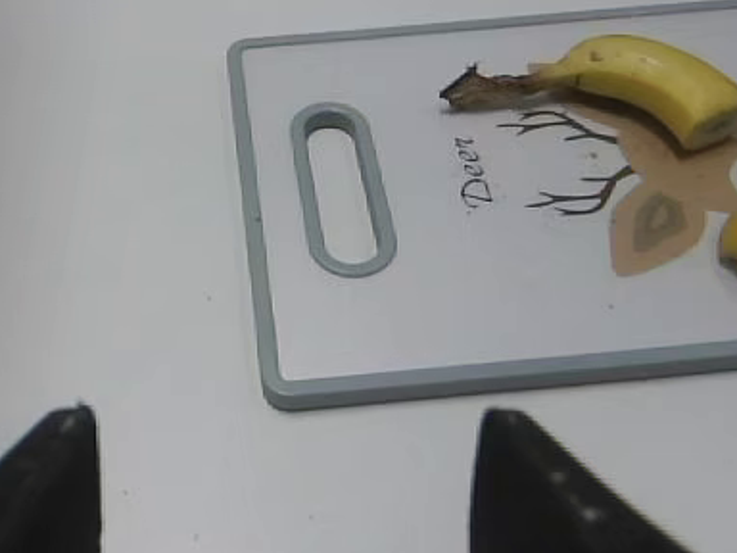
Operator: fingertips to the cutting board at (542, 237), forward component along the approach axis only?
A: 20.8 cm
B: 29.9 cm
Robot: B: 29.9 cm
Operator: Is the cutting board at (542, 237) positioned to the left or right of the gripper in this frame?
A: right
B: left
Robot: A: right
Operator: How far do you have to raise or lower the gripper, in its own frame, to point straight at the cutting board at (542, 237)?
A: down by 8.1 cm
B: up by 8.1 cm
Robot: A: down by 8.1 cm
